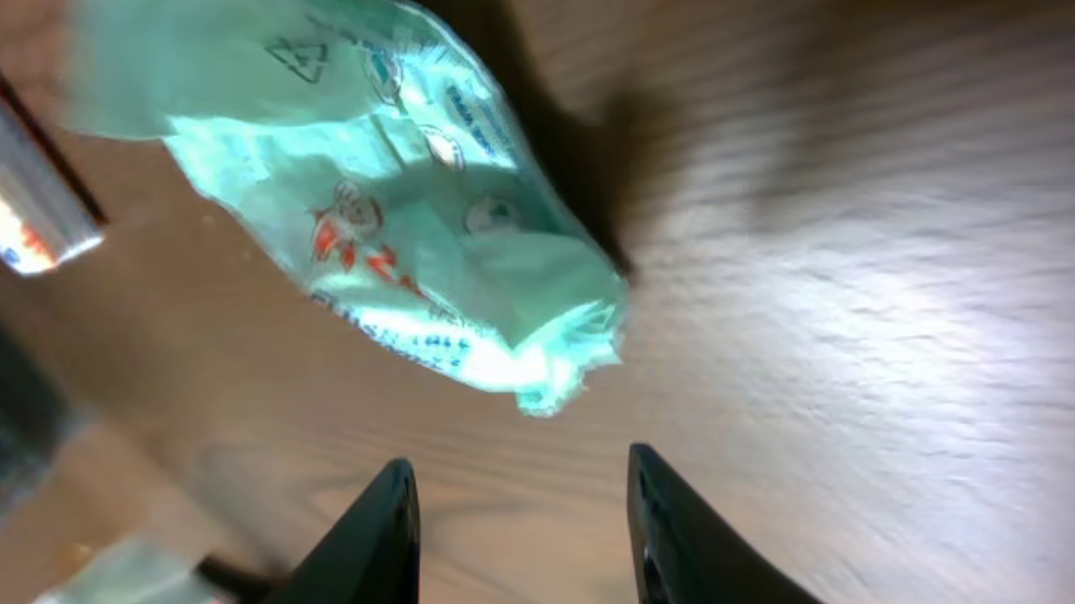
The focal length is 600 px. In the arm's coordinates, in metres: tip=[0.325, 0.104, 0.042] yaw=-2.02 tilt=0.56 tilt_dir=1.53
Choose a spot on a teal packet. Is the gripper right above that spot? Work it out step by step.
Teal packet: at (322, 106)
Spot straight below the gripper: (584, 378)
Error right in the picture ≈ -0.042 m
Error up in the picture ≈ 0.051 m
Picture right, in the arm's axes = (cos(yaw), sin(yaw)) = (cos(-2.02), sin(-2.02)) = (-0.434, -0.901)
Picture up, in the arm's axes = (-sin(yaw), cos(yaw)) = (0.901, -0.434)
Move = error right * picture right + error up * picture up = -0.042 * (-0.434, -0.901) + 0.051 * (0.901, -0.434) = (0.064, 0.016) m
Target = tip + move = (0.325, 0.104) + (0.064, 0.016) = (0.389, 0.120) m
Length of the move = sqrt(0.064^2 + 0.016^2) = 0.066 m
Lined up (within 0.02 m)? 0.066 >= 0.02, so no
